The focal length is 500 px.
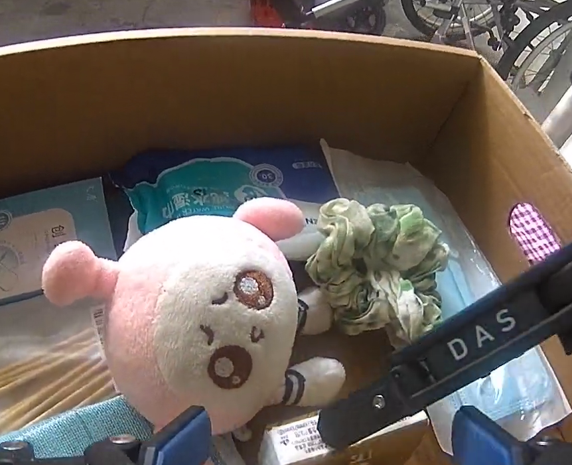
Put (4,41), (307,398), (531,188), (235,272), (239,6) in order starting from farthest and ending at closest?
1. (239,6)
2. (4,41)
3. (531,188)
4. (307,398)
5. (235,272)

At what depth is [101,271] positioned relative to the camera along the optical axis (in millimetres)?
197

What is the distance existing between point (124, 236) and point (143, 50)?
0.107 m

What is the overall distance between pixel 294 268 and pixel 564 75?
1.115 meters

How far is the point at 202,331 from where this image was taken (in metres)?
0.190

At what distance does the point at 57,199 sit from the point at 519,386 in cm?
31.3

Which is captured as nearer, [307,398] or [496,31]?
[307,398]

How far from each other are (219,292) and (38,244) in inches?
5.46

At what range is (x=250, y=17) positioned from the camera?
1.490 metres

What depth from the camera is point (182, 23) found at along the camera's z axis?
1.396 metres

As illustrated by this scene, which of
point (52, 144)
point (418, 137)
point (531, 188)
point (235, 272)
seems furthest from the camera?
point (418, 137)

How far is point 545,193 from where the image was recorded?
0.973ft

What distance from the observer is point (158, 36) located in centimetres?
25.3

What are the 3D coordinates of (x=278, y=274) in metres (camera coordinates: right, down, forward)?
(-0.003, 0.019, 0.220)

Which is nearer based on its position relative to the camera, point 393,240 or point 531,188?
point 393,240

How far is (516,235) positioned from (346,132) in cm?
14.3

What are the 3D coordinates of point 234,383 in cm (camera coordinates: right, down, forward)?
(-2.2, 6.2, 19.7)

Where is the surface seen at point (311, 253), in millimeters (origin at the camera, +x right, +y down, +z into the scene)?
(14, 11, 278)

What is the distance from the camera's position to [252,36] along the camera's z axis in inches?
10.71

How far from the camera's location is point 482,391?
0.271 m

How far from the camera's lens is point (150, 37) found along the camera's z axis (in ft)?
0.822

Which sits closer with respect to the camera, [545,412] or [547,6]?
[545,412]

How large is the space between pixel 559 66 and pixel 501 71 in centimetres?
15.8
